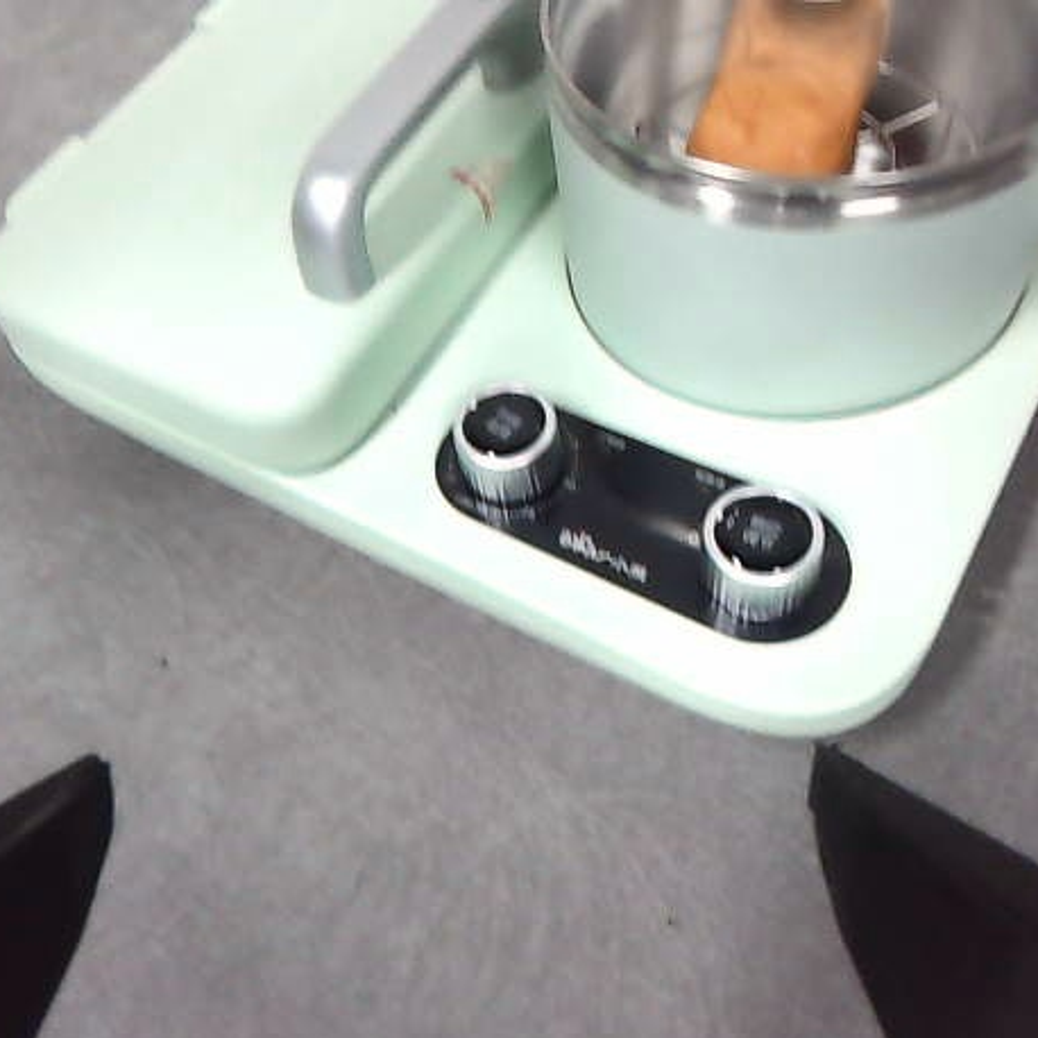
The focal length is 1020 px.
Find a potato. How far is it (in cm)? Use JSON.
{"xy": [783, 91], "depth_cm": 29.0}
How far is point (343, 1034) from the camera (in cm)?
30.7
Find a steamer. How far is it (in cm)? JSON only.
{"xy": [805, 282], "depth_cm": 27.4}
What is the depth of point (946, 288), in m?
0.281
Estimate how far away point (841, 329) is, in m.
0.288
